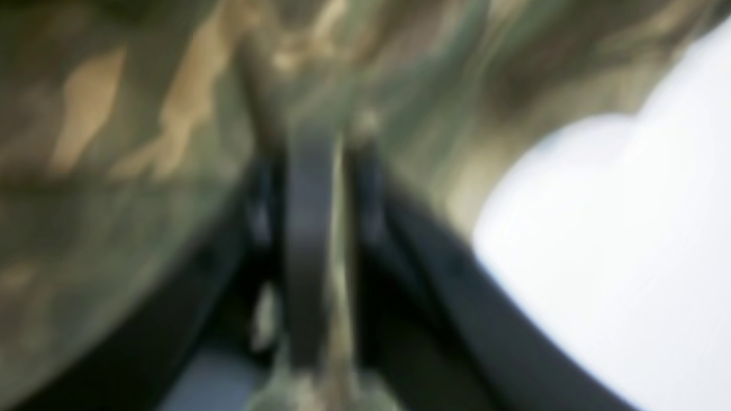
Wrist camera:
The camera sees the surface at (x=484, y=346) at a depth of 66 mm.
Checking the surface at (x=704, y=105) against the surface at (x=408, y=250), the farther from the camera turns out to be the surface at (x=704, y=105).
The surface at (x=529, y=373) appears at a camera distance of 62 mm.
